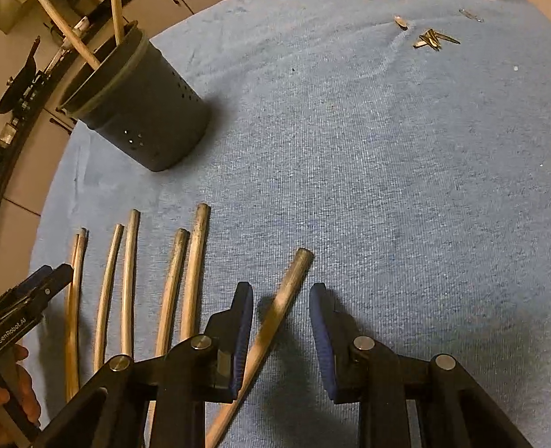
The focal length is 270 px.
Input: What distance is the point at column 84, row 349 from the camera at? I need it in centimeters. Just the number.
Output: 18.1
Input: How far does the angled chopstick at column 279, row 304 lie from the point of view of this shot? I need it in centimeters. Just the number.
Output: 13.0
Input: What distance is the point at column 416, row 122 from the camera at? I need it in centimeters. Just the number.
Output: 13.6
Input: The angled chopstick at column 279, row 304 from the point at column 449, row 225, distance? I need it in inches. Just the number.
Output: 3.6
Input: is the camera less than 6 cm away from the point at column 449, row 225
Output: Nope
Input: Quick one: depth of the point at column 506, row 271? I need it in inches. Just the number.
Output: 3.7
